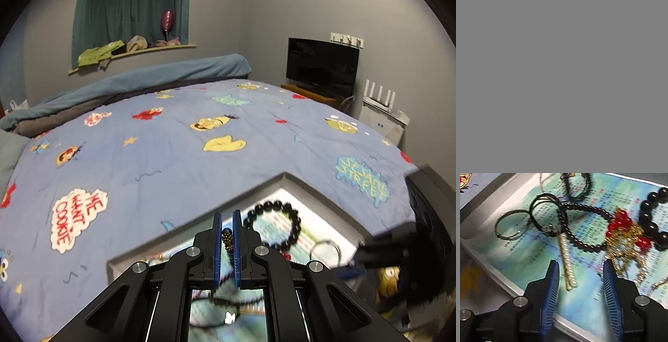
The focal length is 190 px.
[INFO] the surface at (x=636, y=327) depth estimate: 71 millimetres
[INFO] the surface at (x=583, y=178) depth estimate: 229 millimetres
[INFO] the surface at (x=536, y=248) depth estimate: 187 millimetres
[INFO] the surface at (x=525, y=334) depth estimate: 74 millimetres
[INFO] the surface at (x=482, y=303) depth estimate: 173 millimetres
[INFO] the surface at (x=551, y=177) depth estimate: 249 millimetres
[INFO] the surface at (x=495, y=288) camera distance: 175 millimetres
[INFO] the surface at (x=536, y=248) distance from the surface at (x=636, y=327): 135 millimetres
